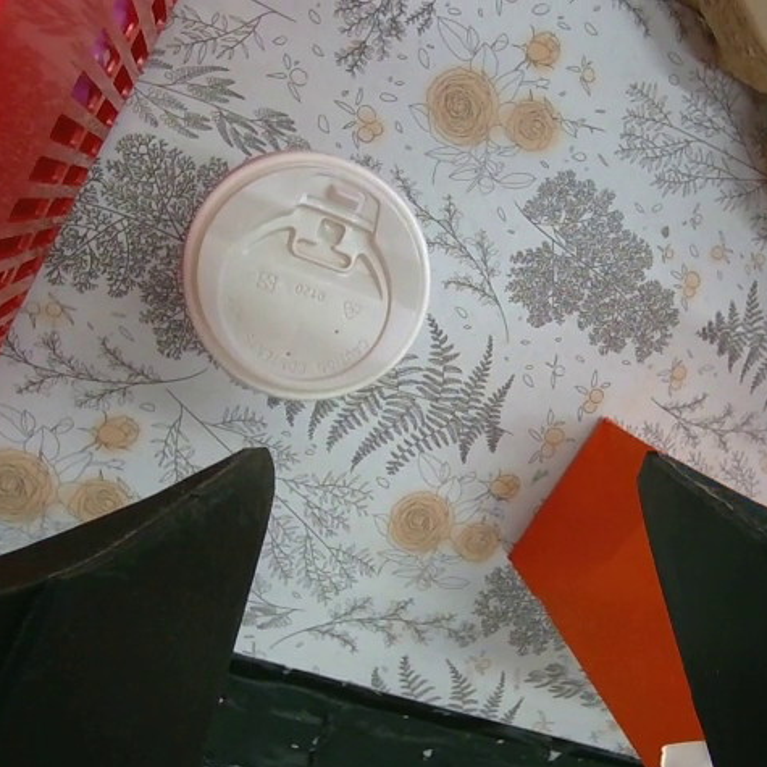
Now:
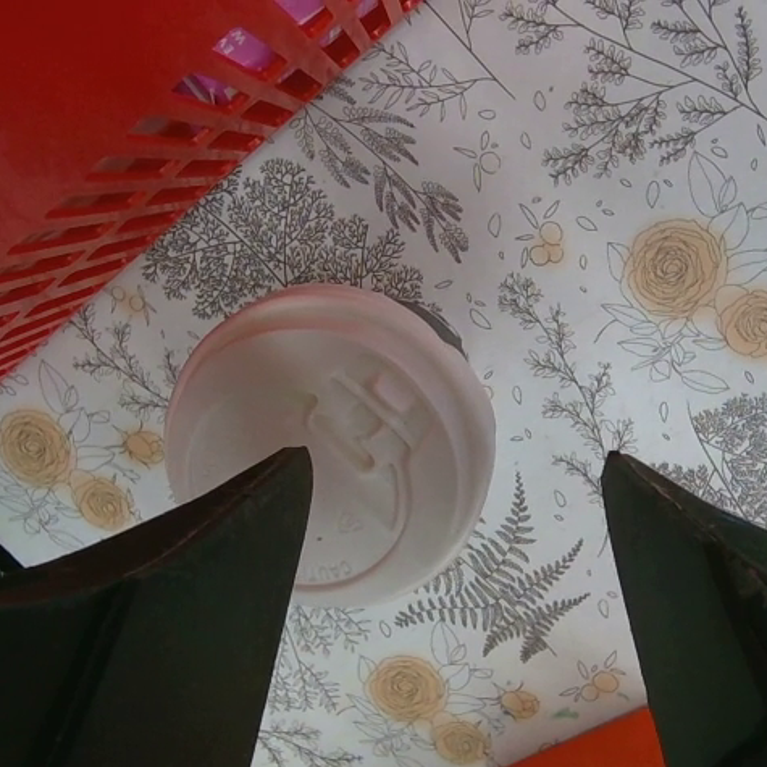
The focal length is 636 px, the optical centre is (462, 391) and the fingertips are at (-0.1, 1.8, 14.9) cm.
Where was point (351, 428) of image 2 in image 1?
[325, 242]
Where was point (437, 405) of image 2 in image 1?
[377, 192]
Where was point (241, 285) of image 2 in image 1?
[142, 253]
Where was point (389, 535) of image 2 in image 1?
[382, 303]
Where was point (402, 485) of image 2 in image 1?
[376, 263]
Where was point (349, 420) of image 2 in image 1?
[321, 236]
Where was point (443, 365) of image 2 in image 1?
[365, 173]
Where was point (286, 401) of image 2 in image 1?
[273, 240]
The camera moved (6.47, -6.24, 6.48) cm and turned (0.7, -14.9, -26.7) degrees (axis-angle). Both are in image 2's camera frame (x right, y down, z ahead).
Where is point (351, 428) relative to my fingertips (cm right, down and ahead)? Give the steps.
Match in image 1: (325, 242)
Lens distortion: small
With the camera's turn undone = (325, 242) rotated by (-0.7, 14.9, 26.7) degrees = (565, 244)
Shift in x = 565 - 351 = 214 px
Pixels from centre = 565 - 462 = 103 px
Depth = (focal length * move right - pixels from centre * move ahead) / shift = (636 * 6.47 - 103 * 6.48) / 214 = (4114.92 - 667.44) / 214 = 3447.48 / 214 = 16.1 cm
Right of the camera = (x - centre x) * depth / focal length = (351 - 462) * 16.1 / 636 = -2.8 cm
Down from the camera = (y - centre y) * depth / focal length = (428 - 391) * 16.1 / 636 = 0.9 cm
From the fingertips = (right, down, depth) - fingertips = (-2.8, 0.9, 16.1) - (-0.1, 1.8, 14.9) = (-2.7, -0.9, 1.2) cm
Between the fingers? maybe
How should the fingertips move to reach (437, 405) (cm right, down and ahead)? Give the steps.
Match in image 1: (377, 192)
Lens distortion: small
With the camera's turn undone = (377, 192) rotated by (-0.7, 14.9, 26.7) degrees = (636, 218)
Shift in x = 636 - 437 = 199 px
Pixels from centre = 636 - 462 = 174 px
Depth = (focal length * move right - pixels from centre * move ahead) / shift = (636 * 6.47 - 174 * 6.48) / 199 = (4114.92 - 1127.52) / 199 = 2987.4 / 199 = 15.0 cm
Right of the camera = (x - centre x) * depth / focal length = (437 - 462) * 15.0 / 636 = -0.6 cm
Down from the camera = (y - centre y) * depth / focal length = (405 - 391) * 15.0 / 636 = 0.3 cm
From the fingertips = (right, down, depth) - fingertips = (-0.6, 0.3, 15.0) - (-0.1, 1.8, 14.9) = (-0.5, -1.5, 0.1) cm
Between the fingers? maybe
